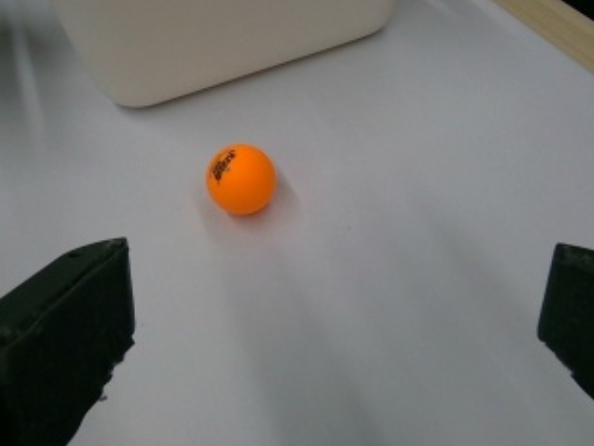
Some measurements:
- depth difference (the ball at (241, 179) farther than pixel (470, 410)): 34 mm
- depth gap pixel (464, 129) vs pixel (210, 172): 62 mm
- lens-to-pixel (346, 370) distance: 203 mm
